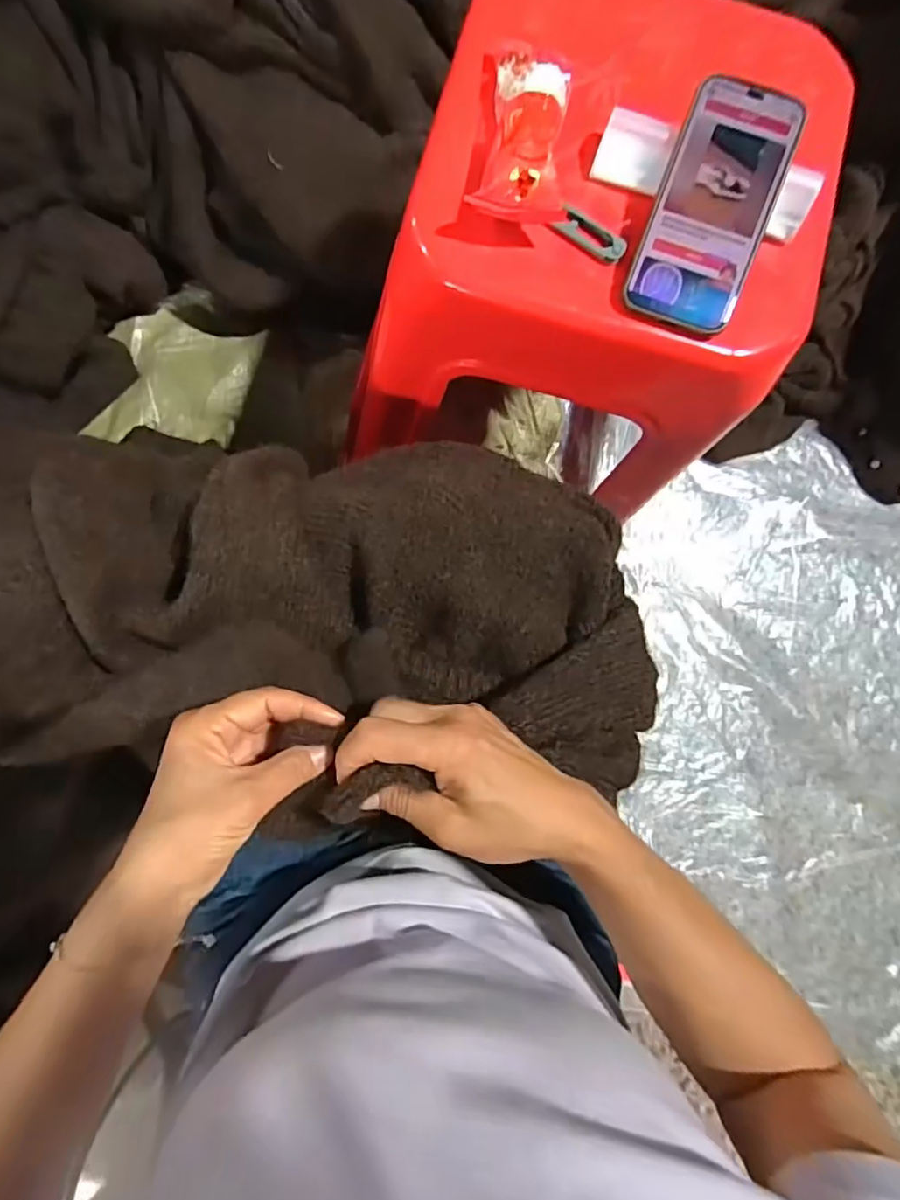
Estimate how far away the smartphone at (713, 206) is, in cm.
39.5
